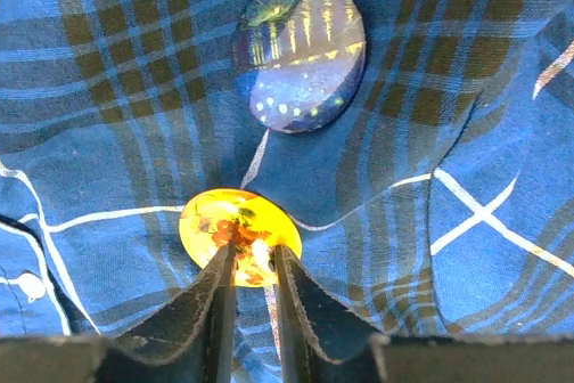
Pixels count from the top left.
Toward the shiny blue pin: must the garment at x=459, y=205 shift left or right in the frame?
left

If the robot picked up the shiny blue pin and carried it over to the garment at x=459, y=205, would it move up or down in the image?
down

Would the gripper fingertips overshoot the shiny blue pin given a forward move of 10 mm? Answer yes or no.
no

